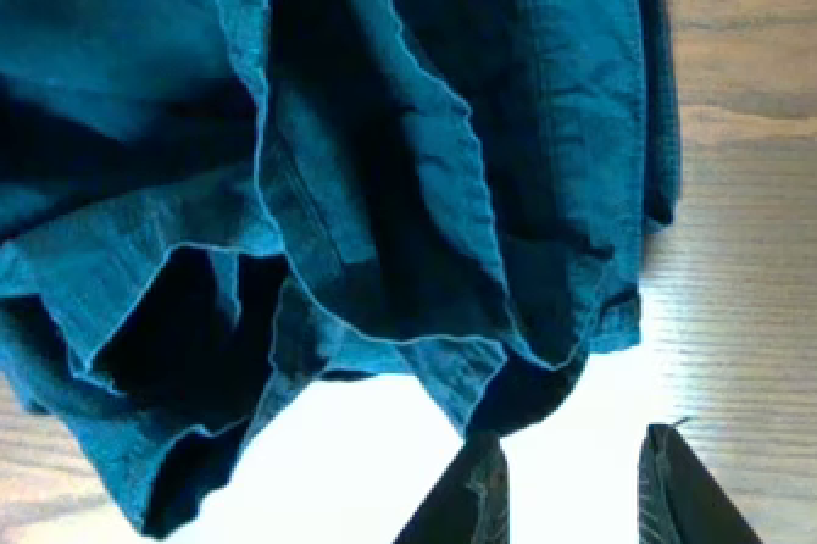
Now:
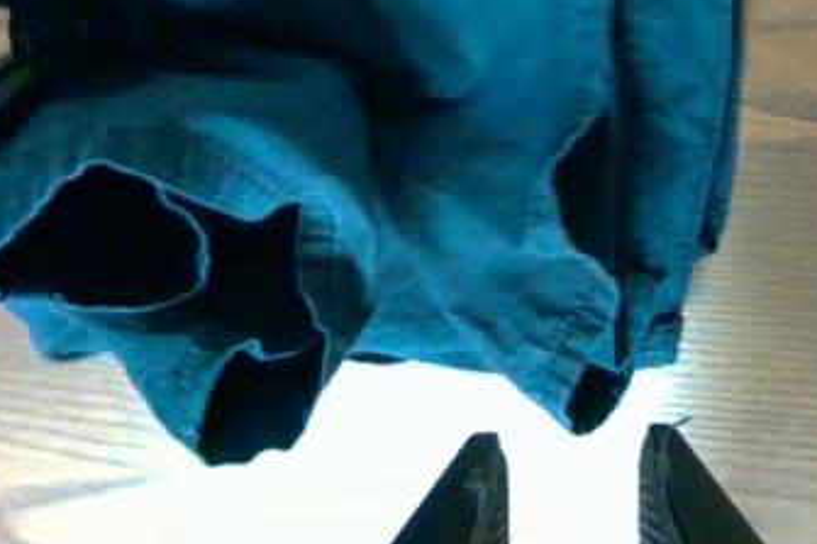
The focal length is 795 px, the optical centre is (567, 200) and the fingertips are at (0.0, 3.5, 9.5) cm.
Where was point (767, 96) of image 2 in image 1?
[734, 95]
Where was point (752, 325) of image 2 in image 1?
[732, 324]
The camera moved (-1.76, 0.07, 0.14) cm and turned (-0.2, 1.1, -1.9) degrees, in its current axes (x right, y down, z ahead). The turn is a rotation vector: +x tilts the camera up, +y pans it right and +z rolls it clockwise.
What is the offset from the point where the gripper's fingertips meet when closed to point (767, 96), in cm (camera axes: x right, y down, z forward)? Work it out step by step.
In image 1: (734, 95)
Lens distortion: small
Corrected for the turn = (734, 95) rotated by (0.2, -1.1, 1.9) degrees = (722, 98)
Disparity in x = 722 - 767 = -45 px
Pixels from centre = 722 - 567 = 155 px
Depth = (focal length × move right - pixels from centre × move ahead) / disparity = (795 × (-1.76) - 155 × 0.14) / (-45) = (-1399.2 - 21.7) / (-45) = -1420.9 / (-45) = 31.6 cm
Right of the camera = (x - centre x) × depth / focal length = (767 - 567) × 31.6 / 795 = 7.9 cm
Down from the camera = (y - centre y) × depth / focal length = (96 - 200) × 31.6 / 795 = -4.1 cm
Offset = (right, down, depth) - fingertips = (7.9, -4.1, 31.6) - (0.0, 3.5, 9.5) = (7.9, -7.6, 22.1) cm
Between the fingers? no
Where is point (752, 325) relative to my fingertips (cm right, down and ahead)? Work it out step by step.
In image 1: (732, 324)
Lens distortion: small
Corrected for the turn = (732, 324) rotated by (0.2, -1.1, 1.9) degrees = (712, 326)
Disparity in x = 712 - 752 = -40 px
Pixels from centre = 712 - 567 = 145 px
Depth = (focal length × move right - pixels from centre × move ahead) / disparity = (795 × (-1.76) - 145 × 0.14) / (-40) = (-1399.2 - 20.3) / (-40) = -1419.5 / (-40) = 35.5 cm
Right of the camera = (x - centre x) × depth / focal length = (752 - 567) × 35.5 / 795 = 8.3 cm
Down from the camera = (y - centre y) × depth / focal length = (325 - 200) × 35.5 / 795 = 5.6 cm
Offset = (right, down, depth) - fingertips = (8.3, 5.6, 35.5) - (0.0, 3.5, 9.5) = (8.3, 2.1, 26.0) cm
Between the fingers? no
